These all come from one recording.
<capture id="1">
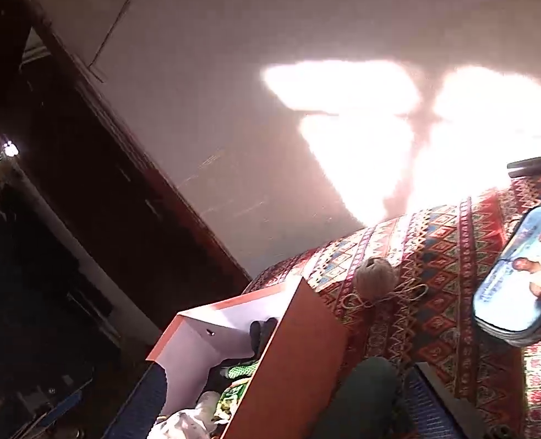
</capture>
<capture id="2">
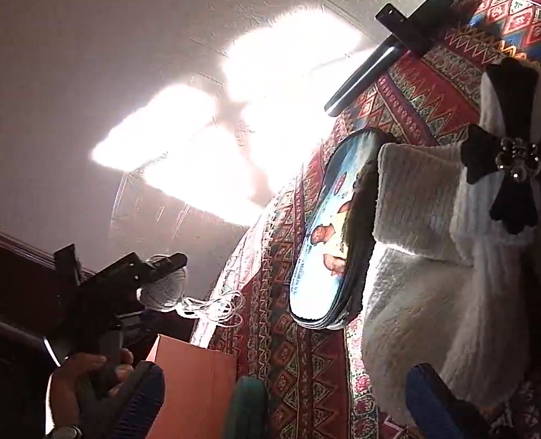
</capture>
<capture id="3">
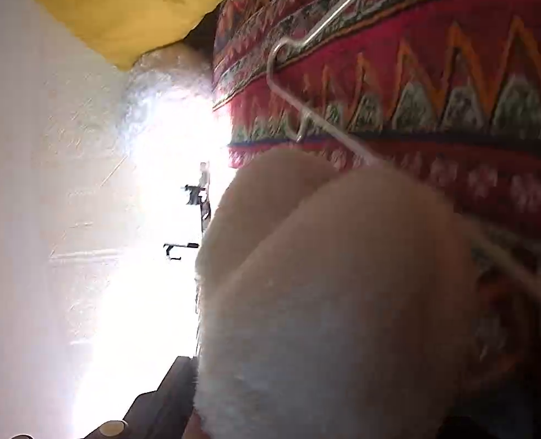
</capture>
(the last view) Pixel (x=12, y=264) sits 48.7cm from the camera.
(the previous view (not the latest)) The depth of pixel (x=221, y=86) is 58.4cm.
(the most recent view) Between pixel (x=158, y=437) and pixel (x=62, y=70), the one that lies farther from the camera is pixel (x=62, y=70).
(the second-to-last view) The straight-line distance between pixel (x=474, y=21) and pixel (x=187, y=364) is 55.1cm.
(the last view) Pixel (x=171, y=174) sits 51.7cm from the camera.
